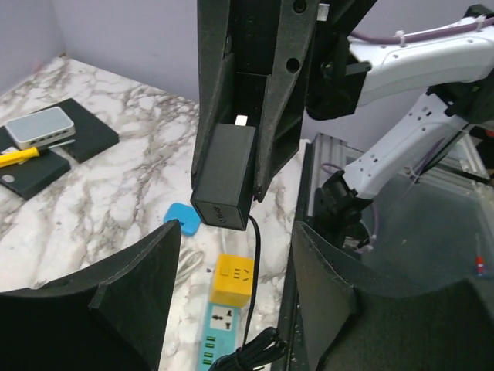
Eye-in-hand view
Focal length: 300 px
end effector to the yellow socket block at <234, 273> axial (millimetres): 113
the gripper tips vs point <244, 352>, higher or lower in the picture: higher
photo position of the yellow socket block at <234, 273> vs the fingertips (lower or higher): lower
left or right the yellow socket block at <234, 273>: left
